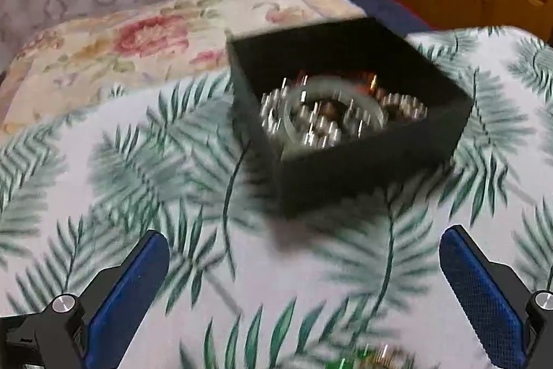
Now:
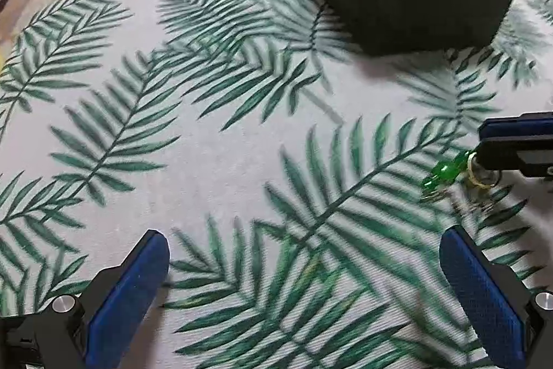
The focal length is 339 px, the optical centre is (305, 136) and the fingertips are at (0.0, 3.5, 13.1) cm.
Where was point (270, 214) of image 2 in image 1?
out of view
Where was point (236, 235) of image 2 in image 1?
out of view
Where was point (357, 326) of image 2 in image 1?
out of view
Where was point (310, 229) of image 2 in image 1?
out of view
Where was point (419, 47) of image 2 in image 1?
[350, 190]
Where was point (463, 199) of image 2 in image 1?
out of view
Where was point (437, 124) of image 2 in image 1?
[352, 305]
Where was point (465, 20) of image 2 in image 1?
[404, 148]
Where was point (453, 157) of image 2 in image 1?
[364, 347]
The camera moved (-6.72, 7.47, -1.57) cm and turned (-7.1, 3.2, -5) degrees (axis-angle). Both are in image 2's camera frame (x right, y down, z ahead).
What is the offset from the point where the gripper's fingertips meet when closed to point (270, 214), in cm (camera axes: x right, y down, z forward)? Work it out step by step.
In image 1: out of view, so can't triangulate
Depth by eye ≈ 14.0 cm
Right of the camera = (x - centre x) × depth / focal length = (270 - 305) × 14.0 / 339 = -1.4 cm
Down from the camera = (y - centre y) × depth / focal length = (214 - 136) × 14.0 / 339 = 3.2 cm
Offset = (right, down, depth) - fingertips = (-1.4, 3.2, 14.0) - (0.0, 3.5, 13.1) = (-1.4, -0.3, 0.9) cm
Between the fingers? maybe
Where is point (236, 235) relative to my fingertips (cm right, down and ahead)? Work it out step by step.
In image 1: out of view, so can't triangulate
Depth by eye ≈ 13.2 cm
Right of the camera ≈ -2.8 cm
Down from the camera ≈ 4.0 cm
Offset = (right, down, depth) - fingertips = (-2.8, 4.0, 13.2) - (0.0, 3.5, 13.1) = (-2.8, 0.5, 0.1) cm
Between the fingers? maybe
